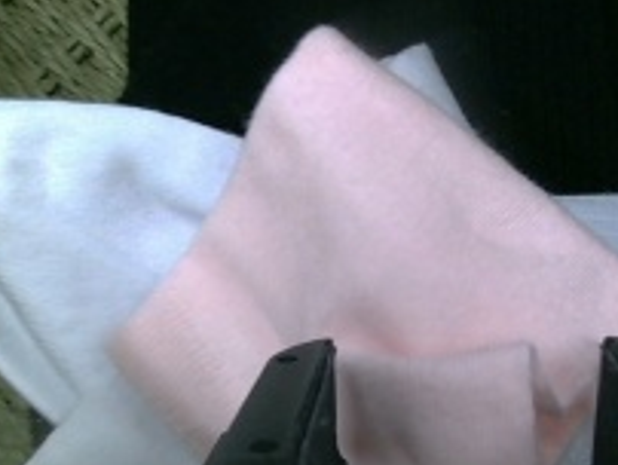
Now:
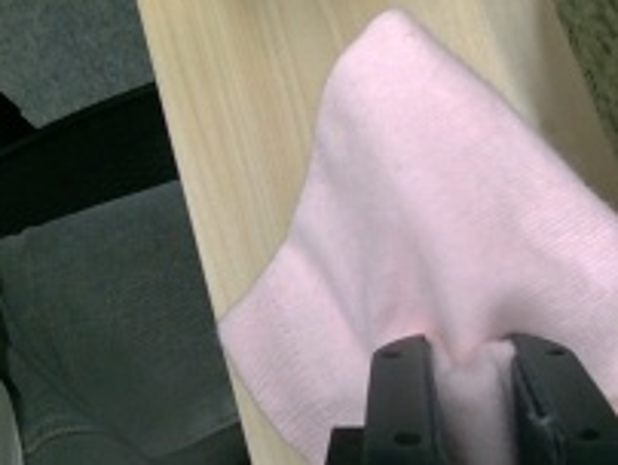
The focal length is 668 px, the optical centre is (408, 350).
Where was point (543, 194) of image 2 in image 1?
moved
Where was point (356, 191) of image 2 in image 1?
moved
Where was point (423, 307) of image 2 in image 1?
moved
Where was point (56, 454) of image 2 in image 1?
out of view
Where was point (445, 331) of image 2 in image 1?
moved
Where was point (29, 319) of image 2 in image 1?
out of view
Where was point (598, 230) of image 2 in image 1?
moved
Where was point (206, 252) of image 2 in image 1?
out of view
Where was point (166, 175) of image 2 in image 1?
out of view
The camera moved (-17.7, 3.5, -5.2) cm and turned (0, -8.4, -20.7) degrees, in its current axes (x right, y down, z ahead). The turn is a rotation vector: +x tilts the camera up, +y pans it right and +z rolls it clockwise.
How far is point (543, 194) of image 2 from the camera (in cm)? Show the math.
In image 1: it moved, so can't triangulate
Estimated depth ≈ 9.6 cm
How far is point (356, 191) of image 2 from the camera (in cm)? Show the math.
In image 1: it moved, so can't triangulate
Estimated depth ≈ 10.8 cm
